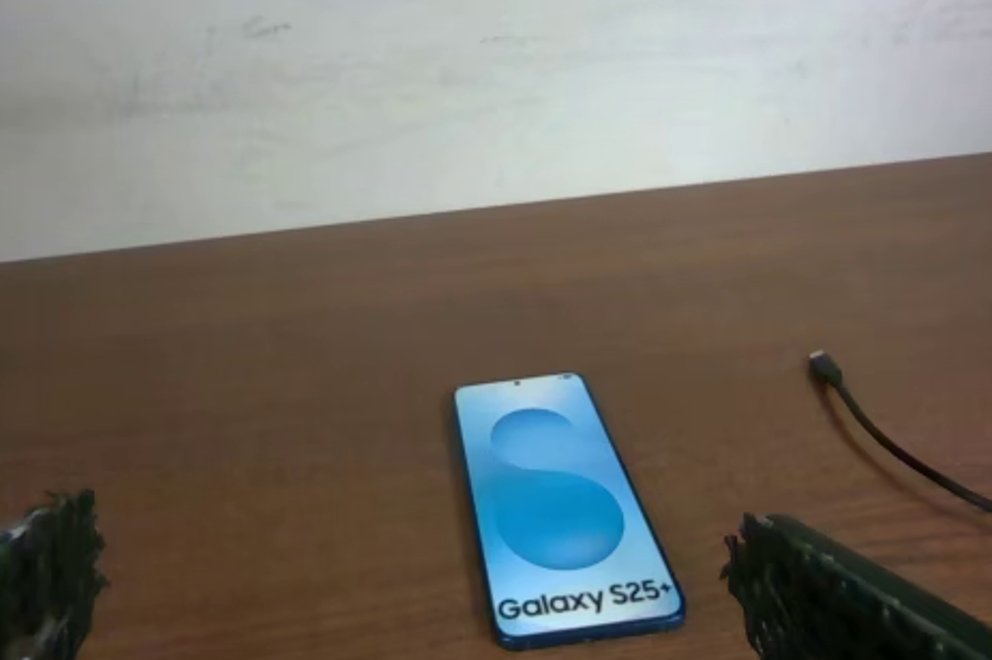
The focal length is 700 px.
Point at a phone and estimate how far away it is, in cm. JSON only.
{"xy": [583, 586], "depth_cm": 27.9}
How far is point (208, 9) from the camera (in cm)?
51.2
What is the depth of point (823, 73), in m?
0.593
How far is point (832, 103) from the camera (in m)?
0.607
